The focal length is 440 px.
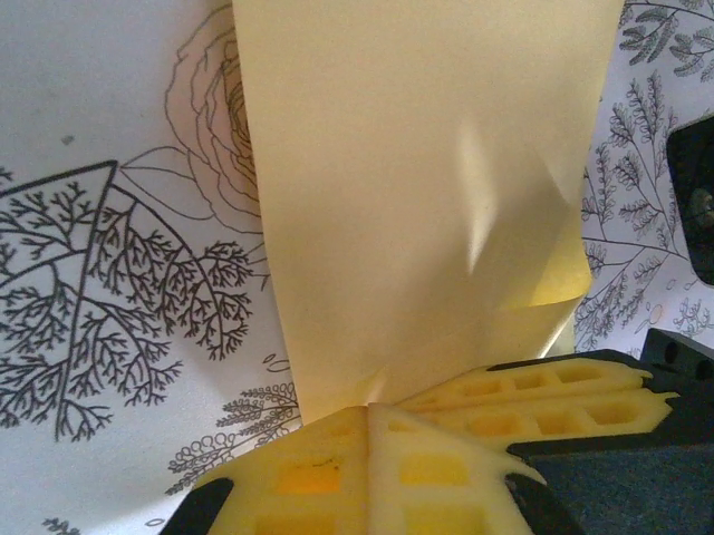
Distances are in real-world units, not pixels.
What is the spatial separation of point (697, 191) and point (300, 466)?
11.4 cm

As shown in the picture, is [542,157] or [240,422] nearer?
[240,422]

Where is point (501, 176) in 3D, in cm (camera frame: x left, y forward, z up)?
(-3.5, 10.7, 2.3)

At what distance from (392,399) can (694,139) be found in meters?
0.097

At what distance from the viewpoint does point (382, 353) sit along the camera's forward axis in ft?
0.340

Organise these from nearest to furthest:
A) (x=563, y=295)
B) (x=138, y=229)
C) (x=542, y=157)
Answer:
(x=138, y=229)
(x=542, y=157)
(x=563, y=295)

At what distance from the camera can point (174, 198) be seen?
0.240ft

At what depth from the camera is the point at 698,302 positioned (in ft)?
0.644

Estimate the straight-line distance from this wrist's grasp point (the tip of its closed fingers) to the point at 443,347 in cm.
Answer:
3.2

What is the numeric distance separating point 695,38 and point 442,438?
15.4 centimetres

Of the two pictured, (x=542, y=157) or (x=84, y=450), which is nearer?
(x=84, y=450)

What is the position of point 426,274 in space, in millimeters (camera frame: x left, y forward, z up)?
(-16, 104, -2)

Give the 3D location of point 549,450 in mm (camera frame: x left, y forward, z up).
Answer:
(-34, 78, -33)

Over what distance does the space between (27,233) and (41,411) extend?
0.099 feet

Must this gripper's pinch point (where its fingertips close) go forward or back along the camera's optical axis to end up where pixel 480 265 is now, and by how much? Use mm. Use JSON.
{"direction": "forward", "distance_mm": 19}

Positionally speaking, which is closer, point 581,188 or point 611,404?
point 611,404

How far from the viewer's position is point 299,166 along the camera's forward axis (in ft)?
0.266

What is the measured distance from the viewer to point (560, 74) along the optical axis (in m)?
0.108

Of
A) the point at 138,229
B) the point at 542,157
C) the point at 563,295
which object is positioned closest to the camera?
the point at 138,229

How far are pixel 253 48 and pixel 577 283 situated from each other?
0.380 ft

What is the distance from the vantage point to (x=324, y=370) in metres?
0.097

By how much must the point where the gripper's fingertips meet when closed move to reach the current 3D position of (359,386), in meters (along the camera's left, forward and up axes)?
(0.002, 0.009, 0.006)

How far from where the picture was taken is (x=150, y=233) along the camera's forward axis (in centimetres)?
7.3

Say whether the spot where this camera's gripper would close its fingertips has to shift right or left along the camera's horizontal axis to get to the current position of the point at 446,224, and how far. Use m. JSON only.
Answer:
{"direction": "right", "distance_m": 0.018}

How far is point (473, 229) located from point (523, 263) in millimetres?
25

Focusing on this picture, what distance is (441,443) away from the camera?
0.073 meters

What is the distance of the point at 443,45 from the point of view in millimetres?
89
